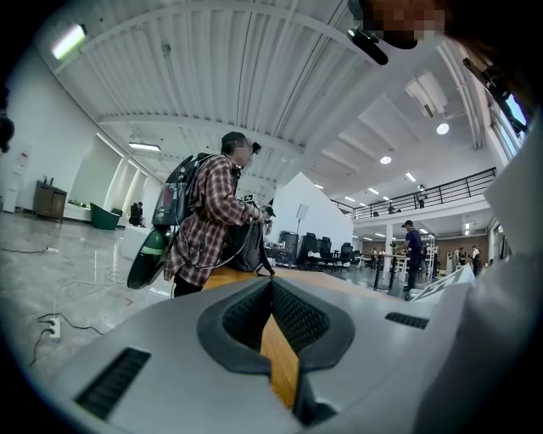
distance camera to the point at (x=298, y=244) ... 3.99 m
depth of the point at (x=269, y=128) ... 2.21 m
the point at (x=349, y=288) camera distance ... 0.72 m
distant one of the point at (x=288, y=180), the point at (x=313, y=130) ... The point at (x=288, y=180)
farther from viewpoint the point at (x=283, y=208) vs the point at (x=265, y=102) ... The point at (x=283, y=208)
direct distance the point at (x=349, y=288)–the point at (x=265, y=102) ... 2.58 m
